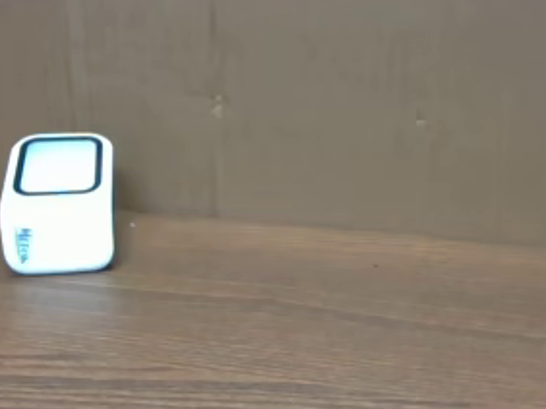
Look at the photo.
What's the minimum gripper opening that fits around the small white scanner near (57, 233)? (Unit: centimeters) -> approx. 8.8 cm
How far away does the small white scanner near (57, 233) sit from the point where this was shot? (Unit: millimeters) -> approx. 513 mm
